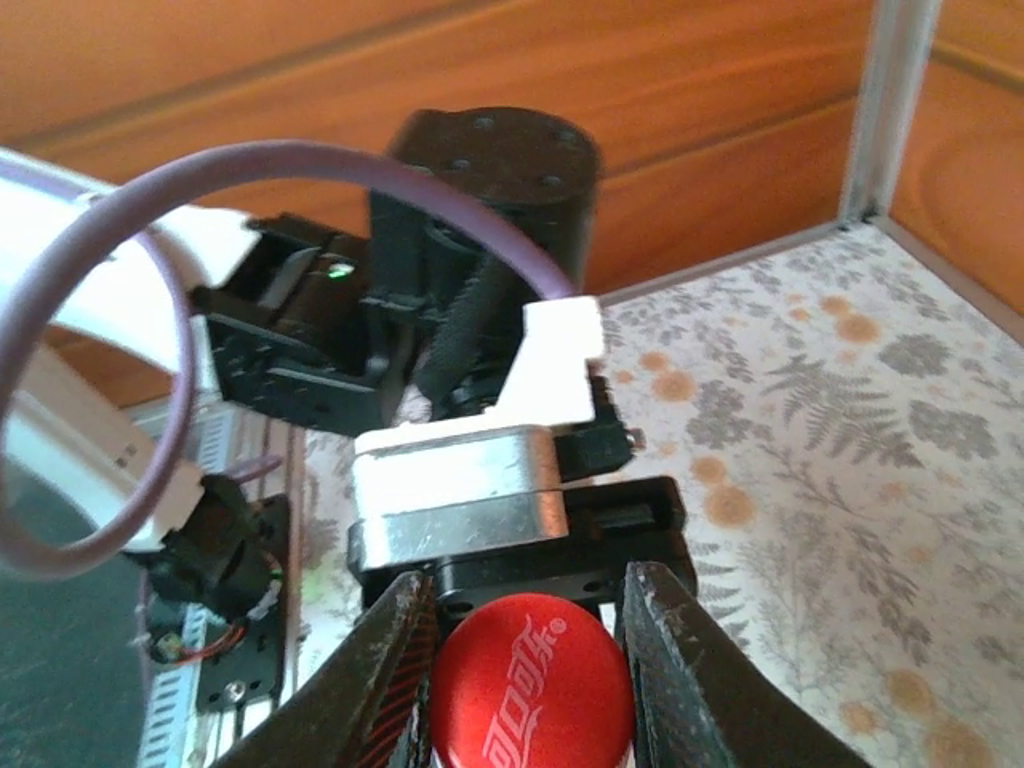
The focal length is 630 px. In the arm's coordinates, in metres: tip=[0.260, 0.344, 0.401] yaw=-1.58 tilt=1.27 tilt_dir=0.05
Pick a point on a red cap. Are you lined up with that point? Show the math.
Red cap: pixel (528, 692)
Where the gripper would land if it went straight down: below the image
Offset right in the image ≈ 0.003 m
Offset up in the image ≈ -0.020 m (as if seen from straight overhead; perspective puts the point's pixel above the landing spot)
Image right, in the arm's axes = (cos(yaw), sin(yaw)) = (cos(-1.58), sin(-1.58)) = (-0.009, -1.000)
Image up, in the arm's axes = (-sin(yaw), cos(yaw)) = (1.000, -0.009)
Move = offset right × image right + offset up × image up = 0.003 × (-0.009, -1.000) + (-0.020) × (1.000, -0.009) = (-0.020, -0.003) m
Goal = tip + move = (0.260, 0.344) + (-0.020, -0.003) = (0.240, 0.341) m
Length of the move = √((-0.020)² + (-0.003)²) = 0.02022 m
Lined up (within 0.02 m)? 0.02022 ≥ 0.02, so no
